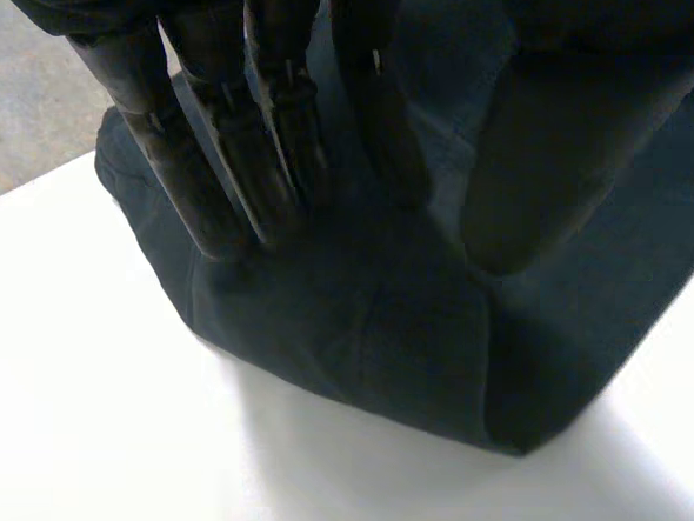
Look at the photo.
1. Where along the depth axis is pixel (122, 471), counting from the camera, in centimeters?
Roughly 24.0 centimeters.
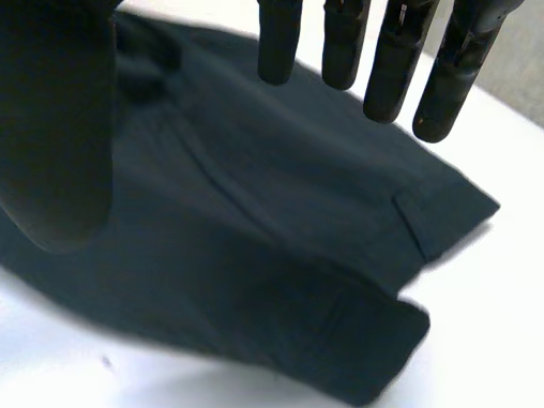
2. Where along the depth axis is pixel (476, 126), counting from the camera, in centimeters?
Roughly 62.3 centimeters.
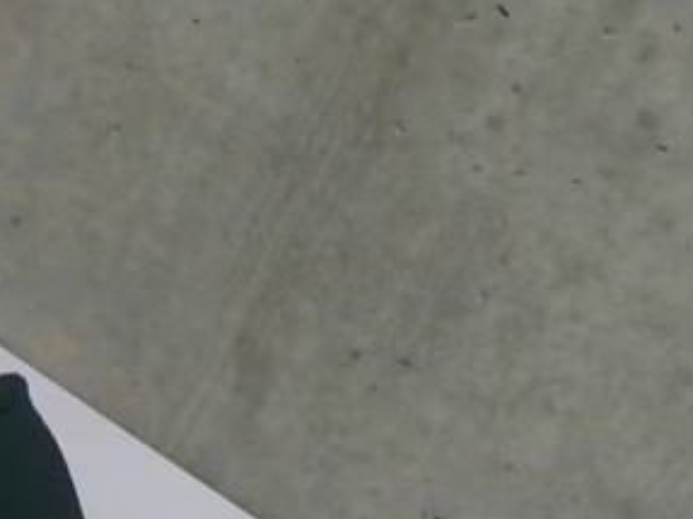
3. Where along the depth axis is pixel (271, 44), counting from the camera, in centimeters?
Roughly 72.4 centimeters.
